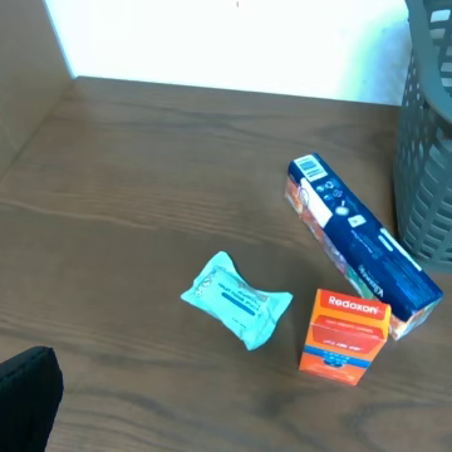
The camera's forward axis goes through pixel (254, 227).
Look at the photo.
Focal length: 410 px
Input: hey, could you tell me where the teal packet is compared to the gripper's fingertips? i'd like x, y, z in centimeters, with the camera's axes being x right, y down, z forward.
Output: (-0.8, 6.4, 39.2)
